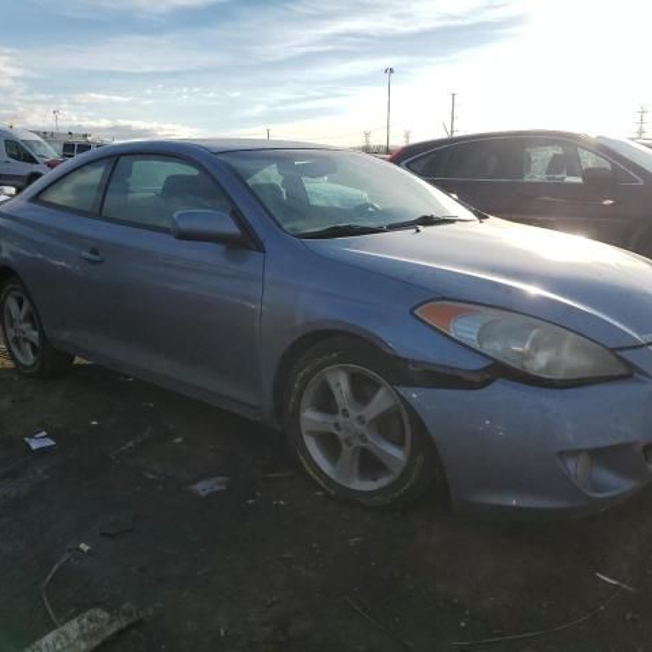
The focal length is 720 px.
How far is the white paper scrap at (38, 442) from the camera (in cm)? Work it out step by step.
Edge pixels: (28, 447), (51, 437)
Actual size ≈ 13.1 cm
Size in the image = √((51 - 28)² + (447 - 437)²) = 25 px
Depth = focal length · actual size / size in the image = 720 · 13.1 / 25 = 377.3 cm
